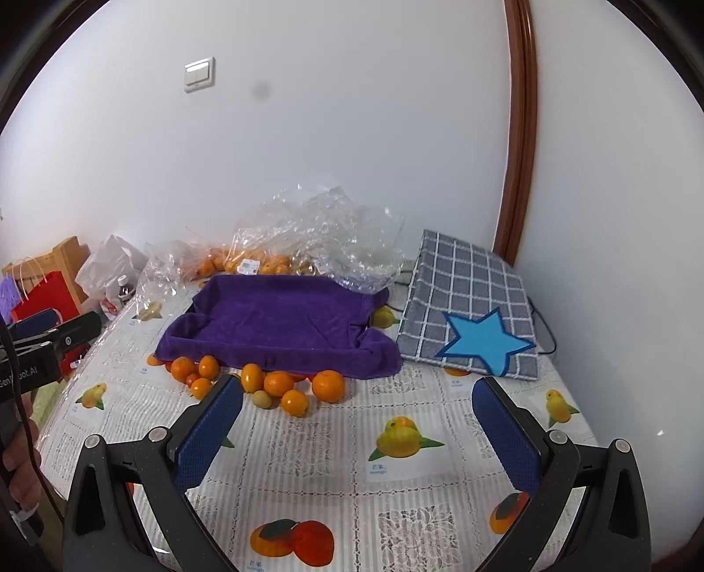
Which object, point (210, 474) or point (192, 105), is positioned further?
point (192, 105)

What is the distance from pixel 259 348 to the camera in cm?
36.0

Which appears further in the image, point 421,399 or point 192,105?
point 192,105

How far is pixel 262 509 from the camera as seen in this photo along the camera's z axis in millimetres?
206

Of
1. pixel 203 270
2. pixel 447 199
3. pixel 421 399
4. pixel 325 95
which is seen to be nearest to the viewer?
pixel 421 399

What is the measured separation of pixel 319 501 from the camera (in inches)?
8.70

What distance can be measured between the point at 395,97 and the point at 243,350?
614 millimetres

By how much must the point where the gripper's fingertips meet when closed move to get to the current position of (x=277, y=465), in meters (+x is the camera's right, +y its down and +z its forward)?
(-0.089, 0.148, 0.122)

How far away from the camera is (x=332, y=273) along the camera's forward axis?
53.2cm

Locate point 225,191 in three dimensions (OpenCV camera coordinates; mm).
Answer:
(-343, -282, 604)

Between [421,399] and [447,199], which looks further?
[447,199]

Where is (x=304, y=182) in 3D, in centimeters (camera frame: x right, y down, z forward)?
(-12.8, -28.5, 60.9)

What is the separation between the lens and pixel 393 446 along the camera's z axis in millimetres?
279

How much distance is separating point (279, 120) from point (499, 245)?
65.7cm

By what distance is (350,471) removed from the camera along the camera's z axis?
9.92 inches

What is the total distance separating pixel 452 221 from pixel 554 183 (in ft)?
0.970

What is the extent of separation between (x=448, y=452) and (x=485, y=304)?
0.295 metres

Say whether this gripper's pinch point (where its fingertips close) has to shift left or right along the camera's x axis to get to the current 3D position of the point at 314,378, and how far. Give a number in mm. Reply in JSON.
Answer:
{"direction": "left", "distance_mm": 56}

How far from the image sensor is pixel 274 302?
1.675 ft

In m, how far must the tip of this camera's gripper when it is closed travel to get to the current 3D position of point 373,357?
0.239

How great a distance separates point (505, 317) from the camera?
0.438 meters

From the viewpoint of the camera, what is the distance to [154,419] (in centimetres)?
26.9

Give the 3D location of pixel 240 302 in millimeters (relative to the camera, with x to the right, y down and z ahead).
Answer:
(-234, 6, 506)

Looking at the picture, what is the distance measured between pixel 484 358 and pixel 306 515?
319 mm

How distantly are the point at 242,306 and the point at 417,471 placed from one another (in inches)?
16.43

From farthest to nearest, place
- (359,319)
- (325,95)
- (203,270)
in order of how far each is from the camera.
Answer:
(203,270)
(325,95)
(359,319)

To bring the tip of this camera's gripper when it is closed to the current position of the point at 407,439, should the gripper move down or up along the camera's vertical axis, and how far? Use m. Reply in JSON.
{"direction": "down", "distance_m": 0.129}
